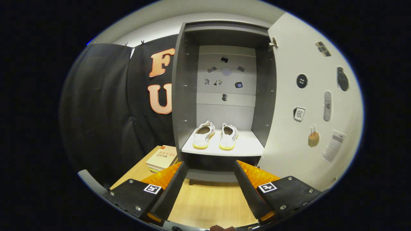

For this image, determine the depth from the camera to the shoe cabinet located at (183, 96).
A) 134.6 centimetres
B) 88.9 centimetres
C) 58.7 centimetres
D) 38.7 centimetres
D)
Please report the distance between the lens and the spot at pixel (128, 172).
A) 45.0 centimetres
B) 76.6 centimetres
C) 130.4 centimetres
A)
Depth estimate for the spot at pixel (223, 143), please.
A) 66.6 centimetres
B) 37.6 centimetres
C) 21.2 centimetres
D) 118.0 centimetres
B)
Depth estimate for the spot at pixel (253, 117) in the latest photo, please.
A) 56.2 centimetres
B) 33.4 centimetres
A)
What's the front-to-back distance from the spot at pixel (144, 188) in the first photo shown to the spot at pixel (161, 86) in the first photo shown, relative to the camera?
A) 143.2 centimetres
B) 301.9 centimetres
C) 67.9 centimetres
C)
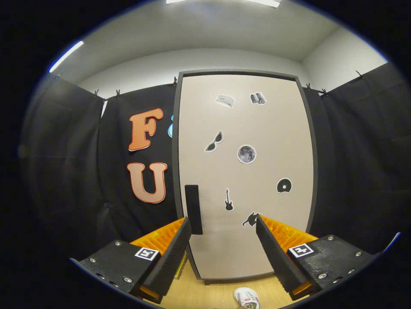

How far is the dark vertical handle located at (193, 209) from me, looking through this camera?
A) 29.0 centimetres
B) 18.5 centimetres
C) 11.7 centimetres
A)
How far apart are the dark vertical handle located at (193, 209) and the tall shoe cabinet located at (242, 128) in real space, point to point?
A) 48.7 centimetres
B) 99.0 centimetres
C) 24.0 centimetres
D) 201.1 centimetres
C)
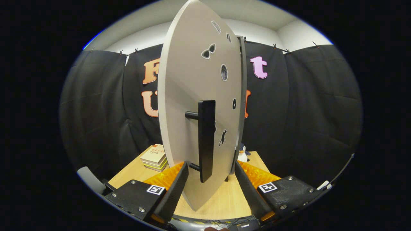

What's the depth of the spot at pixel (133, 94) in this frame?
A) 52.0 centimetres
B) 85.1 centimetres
B)
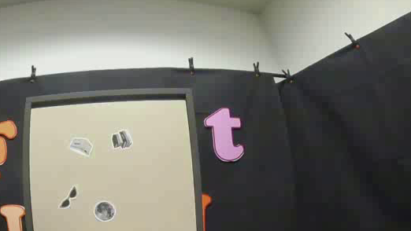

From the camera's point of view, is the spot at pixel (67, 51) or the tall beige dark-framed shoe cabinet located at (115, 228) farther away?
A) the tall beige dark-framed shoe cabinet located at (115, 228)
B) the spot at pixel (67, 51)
B)
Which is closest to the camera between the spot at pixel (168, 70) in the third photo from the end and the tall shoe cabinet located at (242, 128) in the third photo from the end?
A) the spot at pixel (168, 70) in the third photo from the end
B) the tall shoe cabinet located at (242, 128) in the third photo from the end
B)
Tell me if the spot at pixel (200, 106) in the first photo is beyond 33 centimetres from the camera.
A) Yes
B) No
A)
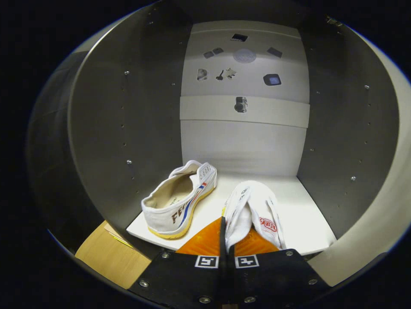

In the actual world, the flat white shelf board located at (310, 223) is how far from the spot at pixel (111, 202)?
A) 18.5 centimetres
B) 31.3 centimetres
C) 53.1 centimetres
B)
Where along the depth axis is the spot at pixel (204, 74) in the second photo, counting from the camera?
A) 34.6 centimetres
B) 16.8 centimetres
A)
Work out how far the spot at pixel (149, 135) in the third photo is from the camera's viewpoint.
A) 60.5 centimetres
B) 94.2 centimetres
B)
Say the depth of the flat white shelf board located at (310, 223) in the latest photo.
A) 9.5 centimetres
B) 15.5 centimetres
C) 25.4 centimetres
B)
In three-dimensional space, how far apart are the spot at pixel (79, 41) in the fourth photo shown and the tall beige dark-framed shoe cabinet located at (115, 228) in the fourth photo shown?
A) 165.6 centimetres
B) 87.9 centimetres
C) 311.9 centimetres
A)
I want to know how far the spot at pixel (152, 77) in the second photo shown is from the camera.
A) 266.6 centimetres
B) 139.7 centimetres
B)
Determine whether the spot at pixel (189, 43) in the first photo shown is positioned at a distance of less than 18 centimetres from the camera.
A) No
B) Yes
A)
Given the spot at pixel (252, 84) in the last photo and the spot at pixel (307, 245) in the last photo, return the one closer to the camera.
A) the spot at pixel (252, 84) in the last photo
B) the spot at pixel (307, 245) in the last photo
B)
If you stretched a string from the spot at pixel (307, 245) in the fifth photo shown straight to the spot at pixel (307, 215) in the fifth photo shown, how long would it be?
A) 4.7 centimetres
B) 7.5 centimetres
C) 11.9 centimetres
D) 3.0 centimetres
B)
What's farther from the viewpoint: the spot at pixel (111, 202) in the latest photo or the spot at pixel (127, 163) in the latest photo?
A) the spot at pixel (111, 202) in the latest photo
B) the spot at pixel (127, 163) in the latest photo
B)
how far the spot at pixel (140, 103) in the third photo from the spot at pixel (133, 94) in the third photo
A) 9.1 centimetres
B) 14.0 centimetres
B)
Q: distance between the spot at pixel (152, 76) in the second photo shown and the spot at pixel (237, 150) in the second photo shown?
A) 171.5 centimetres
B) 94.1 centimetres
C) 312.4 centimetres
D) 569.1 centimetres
A)
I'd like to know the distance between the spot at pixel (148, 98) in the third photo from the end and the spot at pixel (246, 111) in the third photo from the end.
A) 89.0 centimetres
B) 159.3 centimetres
A)
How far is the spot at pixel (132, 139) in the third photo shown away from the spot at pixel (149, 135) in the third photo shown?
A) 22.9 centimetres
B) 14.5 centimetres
A)
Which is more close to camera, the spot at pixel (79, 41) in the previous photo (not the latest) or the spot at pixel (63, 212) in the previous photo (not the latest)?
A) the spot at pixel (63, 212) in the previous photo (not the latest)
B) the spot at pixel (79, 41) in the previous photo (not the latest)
A)
